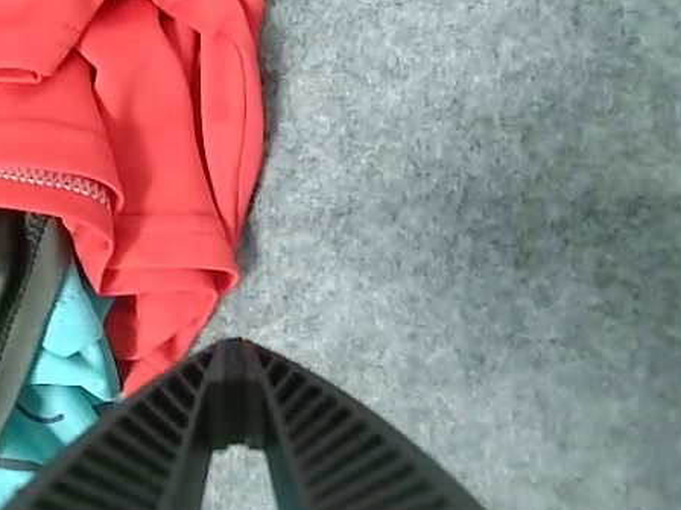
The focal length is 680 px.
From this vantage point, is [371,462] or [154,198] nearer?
[371,462]

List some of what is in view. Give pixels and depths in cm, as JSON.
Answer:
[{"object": "red shirt", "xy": [104, 73], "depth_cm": 21.1}]

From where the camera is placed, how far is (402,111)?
233 mm

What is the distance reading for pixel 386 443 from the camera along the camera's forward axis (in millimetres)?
98

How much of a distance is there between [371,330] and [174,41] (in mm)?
117

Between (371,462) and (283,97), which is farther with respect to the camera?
(283,97)

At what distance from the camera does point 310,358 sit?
231 mm

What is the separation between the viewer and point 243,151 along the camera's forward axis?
0.726ft

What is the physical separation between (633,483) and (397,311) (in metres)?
0.087

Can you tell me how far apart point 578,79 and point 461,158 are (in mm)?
44

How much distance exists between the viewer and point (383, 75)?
234mm

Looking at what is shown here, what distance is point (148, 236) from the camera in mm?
210

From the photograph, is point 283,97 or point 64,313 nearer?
point 64,313

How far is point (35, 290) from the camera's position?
0.666ft

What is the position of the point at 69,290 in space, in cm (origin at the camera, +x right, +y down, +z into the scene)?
(-8.4, 1.1, 20.6)

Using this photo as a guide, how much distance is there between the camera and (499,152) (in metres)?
0.230

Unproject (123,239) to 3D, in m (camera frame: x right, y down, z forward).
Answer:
(-0.067, -0.005, 0.209)

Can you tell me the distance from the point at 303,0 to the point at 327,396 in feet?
0.559
